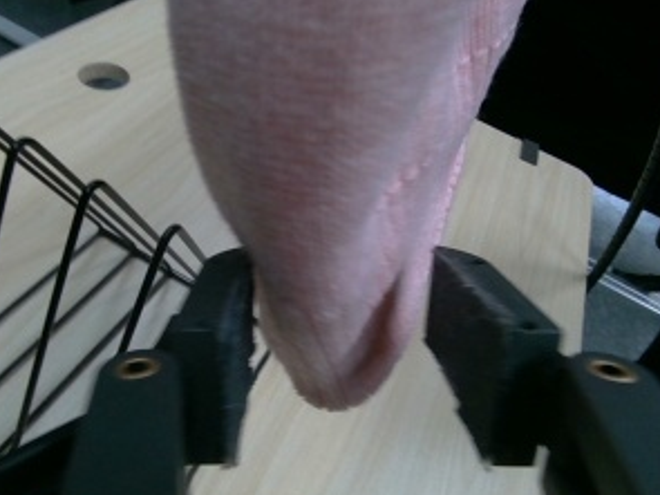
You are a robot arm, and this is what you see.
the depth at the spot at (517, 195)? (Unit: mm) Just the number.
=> 546
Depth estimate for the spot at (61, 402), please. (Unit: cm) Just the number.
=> 27.9
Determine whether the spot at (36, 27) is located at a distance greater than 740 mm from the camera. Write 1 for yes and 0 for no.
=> 1
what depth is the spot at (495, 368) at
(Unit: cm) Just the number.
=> 7.7
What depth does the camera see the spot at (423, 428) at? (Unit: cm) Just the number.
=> 33.8
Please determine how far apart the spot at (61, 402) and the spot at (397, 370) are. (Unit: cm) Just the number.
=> 22.6
